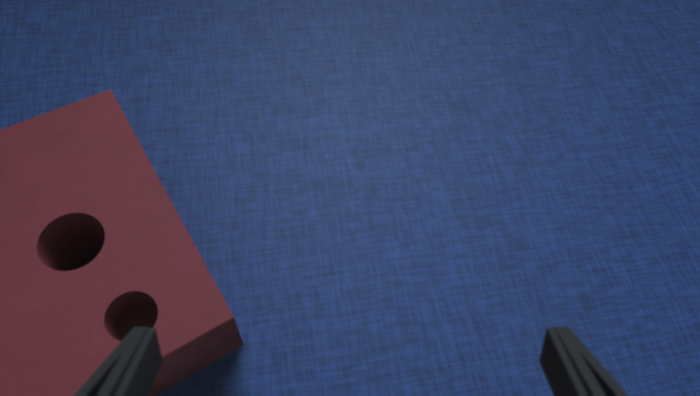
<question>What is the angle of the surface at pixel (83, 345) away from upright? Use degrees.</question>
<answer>90 deg</answer>
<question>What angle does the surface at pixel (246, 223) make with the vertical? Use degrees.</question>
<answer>90 deg</answer>
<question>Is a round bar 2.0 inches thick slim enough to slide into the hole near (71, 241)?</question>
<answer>No</answer>
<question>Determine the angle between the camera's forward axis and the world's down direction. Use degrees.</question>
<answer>29 deg</answer>
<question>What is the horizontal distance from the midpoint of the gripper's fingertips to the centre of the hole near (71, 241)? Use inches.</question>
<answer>4.4 inches</answer>
